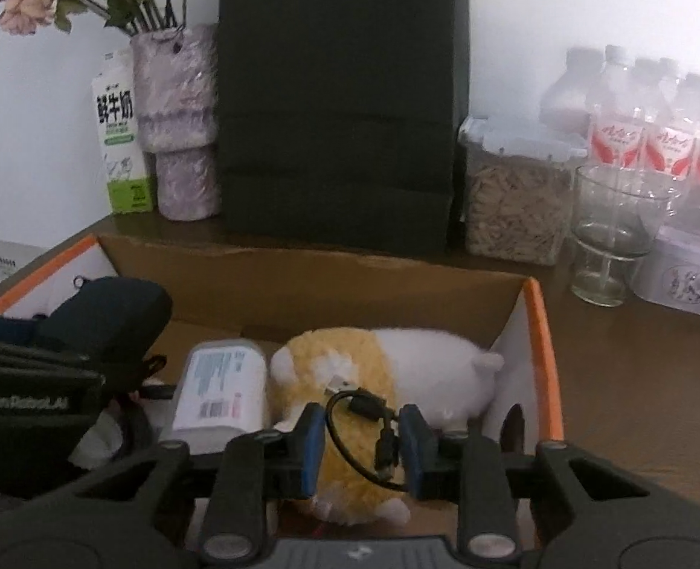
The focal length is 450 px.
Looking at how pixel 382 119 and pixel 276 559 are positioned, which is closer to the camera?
pixel 276 559

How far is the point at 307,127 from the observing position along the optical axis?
0.421 metres

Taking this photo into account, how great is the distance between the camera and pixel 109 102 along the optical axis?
1.652 feet

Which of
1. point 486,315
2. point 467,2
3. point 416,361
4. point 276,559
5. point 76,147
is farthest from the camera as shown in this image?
point 76,147

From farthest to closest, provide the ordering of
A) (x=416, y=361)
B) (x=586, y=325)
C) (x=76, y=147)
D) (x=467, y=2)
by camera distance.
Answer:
(x=76, y=147) > (x=467, y=2) > (x=586, y=325) > (x=416, y=361)

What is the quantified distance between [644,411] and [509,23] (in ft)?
1.307

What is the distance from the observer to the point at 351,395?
0.181 meters

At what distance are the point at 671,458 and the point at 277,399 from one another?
0.756 ft

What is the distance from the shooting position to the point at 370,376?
0.204 metres

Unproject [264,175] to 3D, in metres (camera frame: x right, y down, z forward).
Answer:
(-0.091, -0.115, 0.460)

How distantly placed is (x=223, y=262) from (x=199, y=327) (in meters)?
0.065

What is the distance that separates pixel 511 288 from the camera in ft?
0.824

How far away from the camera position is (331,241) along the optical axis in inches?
18.26

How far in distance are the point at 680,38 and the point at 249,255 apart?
1.596 feet

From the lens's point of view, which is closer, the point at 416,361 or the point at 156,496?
the point at 156,496

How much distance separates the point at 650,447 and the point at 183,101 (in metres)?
0.534

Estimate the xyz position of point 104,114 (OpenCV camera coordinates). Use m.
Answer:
(-0.332, -0.233, 0.511)

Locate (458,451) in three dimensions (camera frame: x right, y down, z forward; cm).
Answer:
(2.4, 3.7, 9.3)

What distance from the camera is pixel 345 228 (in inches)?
17.81

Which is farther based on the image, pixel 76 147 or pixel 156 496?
pixel 76 147

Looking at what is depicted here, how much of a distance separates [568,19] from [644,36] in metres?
0.087

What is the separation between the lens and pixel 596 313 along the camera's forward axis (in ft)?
1.114

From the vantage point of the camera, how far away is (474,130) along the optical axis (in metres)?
0.381
